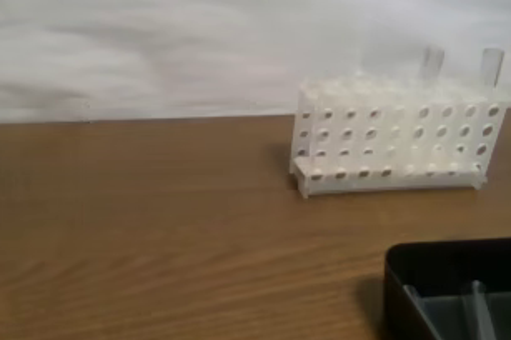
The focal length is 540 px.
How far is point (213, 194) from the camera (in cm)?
49.3
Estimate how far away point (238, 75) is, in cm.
62.8
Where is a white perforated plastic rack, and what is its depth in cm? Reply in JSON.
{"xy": [391, 134], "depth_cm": 47.5}
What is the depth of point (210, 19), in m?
0.589
